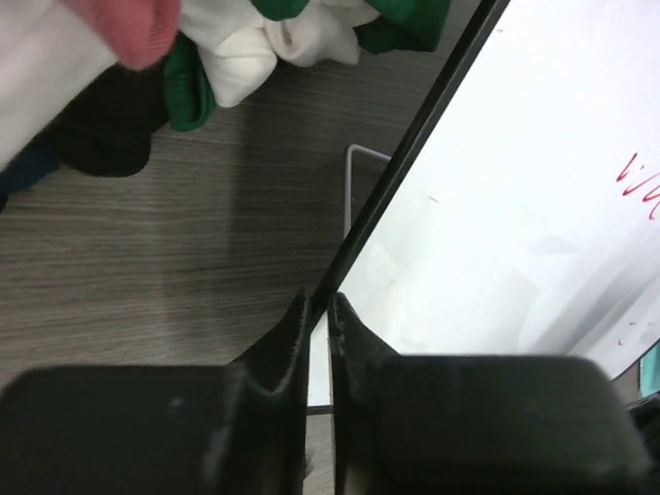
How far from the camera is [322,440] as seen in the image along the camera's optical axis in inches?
9.77

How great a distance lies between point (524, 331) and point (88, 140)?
9.02 inches

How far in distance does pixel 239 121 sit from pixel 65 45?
144 mm

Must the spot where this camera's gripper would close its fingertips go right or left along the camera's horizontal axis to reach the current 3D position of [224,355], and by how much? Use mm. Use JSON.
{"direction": "left", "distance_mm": 55}

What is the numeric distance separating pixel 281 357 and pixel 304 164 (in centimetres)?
18.2

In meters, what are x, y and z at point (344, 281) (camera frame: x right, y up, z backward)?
(0.005, -0.011, -0.145)

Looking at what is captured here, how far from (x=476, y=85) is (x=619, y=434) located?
115 mm

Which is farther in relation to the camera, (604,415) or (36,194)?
(36,194)

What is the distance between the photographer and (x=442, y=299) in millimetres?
172

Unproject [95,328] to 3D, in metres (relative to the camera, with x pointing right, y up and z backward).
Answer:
(-0.110, -0.037, -0.188)

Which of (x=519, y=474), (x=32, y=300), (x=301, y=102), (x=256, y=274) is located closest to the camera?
(x=519, y=474)

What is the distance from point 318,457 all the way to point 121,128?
21.0cm

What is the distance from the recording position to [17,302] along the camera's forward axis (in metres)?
0.174

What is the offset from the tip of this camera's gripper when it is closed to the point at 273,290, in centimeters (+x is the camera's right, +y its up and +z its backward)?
(-3.0, -0.5, -8.7)

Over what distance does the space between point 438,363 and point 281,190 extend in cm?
21.5

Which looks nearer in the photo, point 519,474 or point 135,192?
point 519,474

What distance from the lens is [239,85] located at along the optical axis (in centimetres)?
15.9

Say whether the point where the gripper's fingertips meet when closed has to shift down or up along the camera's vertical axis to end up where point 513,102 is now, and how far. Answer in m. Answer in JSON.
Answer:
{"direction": "up", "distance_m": 0.066}

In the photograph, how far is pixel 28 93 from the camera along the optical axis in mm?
89

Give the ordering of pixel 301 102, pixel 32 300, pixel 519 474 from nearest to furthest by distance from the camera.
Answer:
pixel 519 474
pixel 32 300
pixel 301 102

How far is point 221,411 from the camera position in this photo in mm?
32

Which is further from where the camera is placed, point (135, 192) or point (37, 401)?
point (135, 192)

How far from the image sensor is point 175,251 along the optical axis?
0.209 metres

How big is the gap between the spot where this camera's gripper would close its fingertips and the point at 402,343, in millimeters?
49

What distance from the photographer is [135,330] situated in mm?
197

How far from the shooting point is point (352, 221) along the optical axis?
0.266 m

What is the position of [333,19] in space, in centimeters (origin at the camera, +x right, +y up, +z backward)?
(0.1, 9.0, -15.7)
